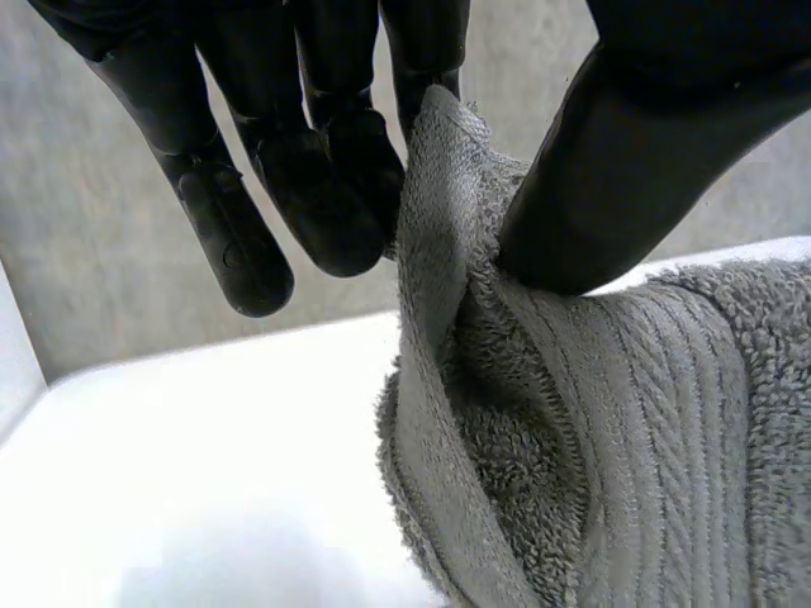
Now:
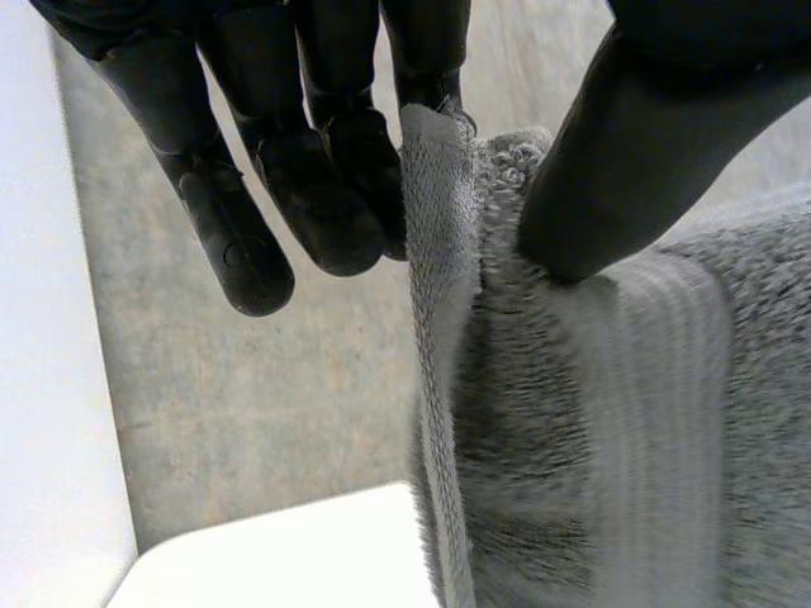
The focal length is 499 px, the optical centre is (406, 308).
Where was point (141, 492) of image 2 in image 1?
[41, 328]
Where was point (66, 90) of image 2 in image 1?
out of view
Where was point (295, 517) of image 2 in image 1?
[204, 355]
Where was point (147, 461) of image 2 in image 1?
[44, 298]
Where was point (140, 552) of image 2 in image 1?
[47, 384]
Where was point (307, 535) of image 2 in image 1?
[212, 372]
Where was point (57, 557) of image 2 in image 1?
out of view
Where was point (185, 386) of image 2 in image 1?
[76, 223]
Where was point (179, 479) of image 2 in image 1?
[81, 316]
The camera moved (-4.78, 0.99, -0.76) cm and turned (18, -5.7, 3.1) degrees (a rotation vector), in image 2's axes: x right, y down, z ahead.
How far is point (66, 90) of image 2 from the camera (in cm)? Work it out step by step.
In image 1: out of view, so can't triangulate
Depth ≈ 57.3 cm
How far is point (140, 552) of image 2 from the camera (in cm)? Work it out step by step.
In image 1: (47, 384)
Lens distortion: small
Without the rotation = (47, 384) rotated by (-18, 5.7, -3.1) degrees = (94, 567)
Shift in x = 94 − 140 = -46 px
Pixels from centre = 94 − 406 = -312 px
Depth = (focal length × move right − pixels from centre × move ahead) ÷ shift = (499 × (-4.78) − (-312) × (-0.76)) ÷ (-46) = (-2385.22 − 237.12) ÷ (-46) = -2622.34 ÷ (-46) = 57.0 cm
